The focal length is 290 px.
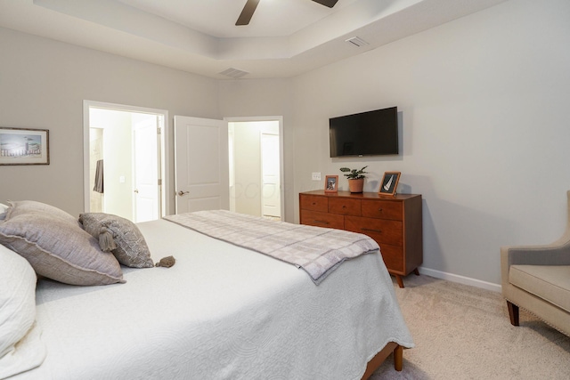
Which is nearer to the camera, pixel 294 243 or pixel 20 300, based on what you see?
pixel 20 300

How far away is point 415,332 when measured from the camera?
6.94 ft

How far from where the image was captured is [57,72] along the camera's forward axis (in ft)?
10.4

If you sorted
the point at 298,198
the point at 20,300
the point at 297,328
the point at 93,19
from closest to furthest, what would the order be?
the point at 20,300 < the point at 297,328 < the point at 93,19 < the point at 298,198

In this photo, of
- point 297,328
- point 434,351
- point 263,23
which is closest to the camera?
point 297,328

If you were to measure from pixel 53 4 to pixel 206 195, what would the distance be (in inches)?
102

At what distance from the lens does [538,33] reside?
2475mm

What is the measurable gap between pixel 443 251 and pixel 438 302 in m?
0.71

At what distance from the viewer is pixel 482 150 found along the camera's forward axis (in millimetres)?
2803

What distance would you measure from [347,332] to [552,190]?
233 cm

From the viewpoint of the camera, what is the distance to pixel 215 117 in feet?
15.2

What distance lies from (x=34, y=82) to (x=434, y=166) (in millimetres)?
4258

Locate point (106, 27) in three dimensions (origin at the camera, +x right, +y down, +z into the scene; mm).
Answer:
(-1745, -1593, 2869)

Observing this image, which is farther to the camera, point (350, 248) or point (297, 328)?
point (350, 248)

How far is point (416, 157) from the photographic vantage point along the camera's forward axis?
3.26 metres

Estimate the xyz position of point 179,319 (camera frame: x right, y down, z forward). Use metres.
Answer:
(-0.32, 0.39, 0.89)

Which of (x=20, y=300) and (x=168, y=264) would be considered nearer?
(x=20, y=300)

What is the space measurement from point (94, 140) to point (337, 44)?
5.00 meters

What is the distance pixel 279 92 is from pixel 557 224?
3650 mm

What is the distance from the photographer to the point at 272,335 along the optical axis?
106cm

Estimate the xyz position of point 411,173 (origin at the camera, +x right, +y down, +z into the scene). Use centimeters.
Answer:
(143, -18, 331)

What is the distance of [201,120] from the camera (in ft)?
14.0

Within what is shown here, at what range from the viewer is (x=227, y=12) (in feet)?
10.4
